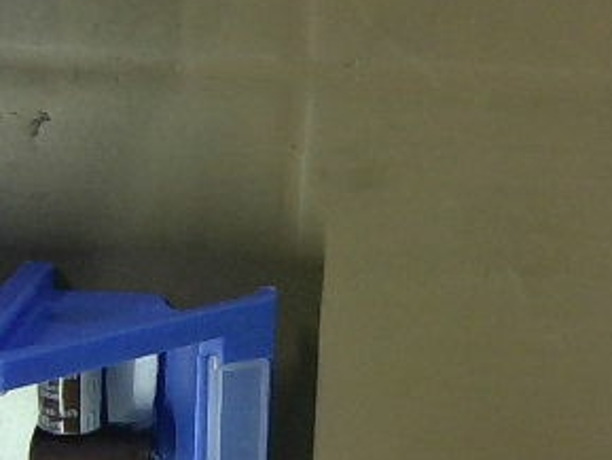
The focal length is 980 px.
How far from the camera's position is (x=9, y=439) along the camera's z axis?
1.486ft

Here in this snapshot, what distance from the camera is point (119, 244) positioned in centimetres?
45.8

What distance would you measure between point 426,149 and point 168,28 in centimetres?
13.1

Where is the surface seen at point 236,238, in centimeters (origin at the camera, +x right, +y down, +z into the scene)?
(-3.3, 0.4, 46.0)

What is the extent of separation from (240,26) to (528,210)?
0.527ft

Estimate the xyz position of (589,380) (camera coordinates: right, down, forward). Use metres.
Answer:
(0.139, 0.074, 0.485)

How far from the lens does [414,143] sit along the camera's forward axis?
45.6 cm

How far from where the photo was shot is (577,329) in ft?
1.572

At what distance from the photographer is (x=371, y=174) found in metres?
0.458

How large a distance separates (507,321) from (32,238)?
22.9 centimetres

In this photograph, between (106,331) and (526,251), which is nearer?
(106,331)

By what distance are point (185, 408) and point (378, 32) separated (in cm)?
18.7

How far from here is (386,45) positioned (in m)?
0.446

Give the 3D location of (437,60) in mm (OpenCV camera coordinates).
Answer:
(60, -78, 448)

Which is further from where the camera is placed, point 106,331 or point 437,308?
point 437,308

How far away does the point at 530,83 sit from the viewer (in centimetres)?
45.3

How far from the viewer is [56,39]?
437 millimetres

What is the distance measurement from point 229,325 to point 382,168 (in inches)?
4.59

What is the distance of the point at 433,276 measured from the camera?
0.470 meters

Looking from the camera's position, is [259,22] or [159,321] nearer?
[159,321]

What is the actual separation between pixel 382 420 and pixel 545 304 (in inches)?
3.83
